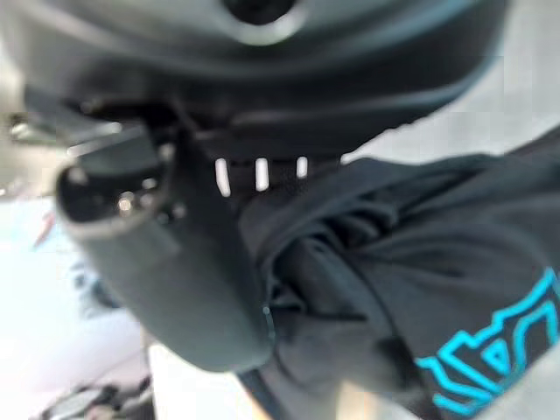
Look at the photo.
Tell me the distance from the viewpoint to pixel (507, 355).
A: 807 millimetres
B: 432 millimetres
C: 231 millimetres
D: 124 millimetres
D

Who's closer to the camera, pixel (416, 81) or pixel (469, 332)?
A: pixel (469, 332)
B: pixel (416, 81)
B

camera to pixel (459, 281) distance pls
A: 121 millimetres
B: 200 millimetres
A

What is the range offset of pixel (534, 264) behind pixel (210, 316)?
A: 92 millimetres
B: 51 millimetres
B

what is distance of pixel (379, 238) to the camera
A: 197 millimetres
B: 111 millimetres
B

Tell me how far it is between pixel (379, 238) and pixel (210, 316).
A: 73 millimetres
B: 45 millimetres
A

